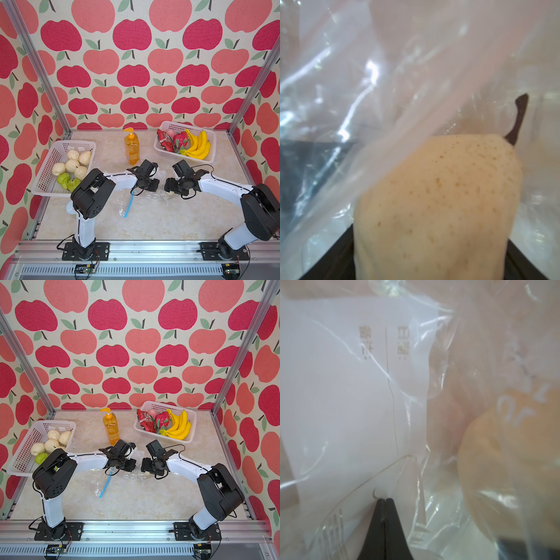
### Give me the range from the camera to the white label at pixel [334, 401]. Give it in cm. Answer in JSON.
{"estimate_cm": 6.9}

### How far back from the lens is the point at [393, 389]? Give it in cm. Answer in JSON.
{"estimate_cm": 8.8}

### Camera-to-point at [405, 529] range? Give it in cm. Answer in JSON.
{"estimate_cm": 10.5}

### Can you tell if the point at [320, 333] is closer to the camera than the point at [344, 496]? Answer in JSON.
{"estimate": true}

### Where along the depth axis is the point at [358, 539], counting from the camera? Give it in cm. Answer in JSON.
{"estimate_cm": 8.5}

### depth from camera for the point at [322, 499]
Give it in cm. Answer in JSON.
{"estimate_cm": 7.4}

### What's the range from the camera to the point at [345, 506]? Give it in cm. Answer in JSON.
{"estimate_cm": 8.1}

### How far is the white label at pixel [334, 401] away from the point at [405, 529]? Give it in cm. Answer in JSON.
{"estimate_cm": 8.9}

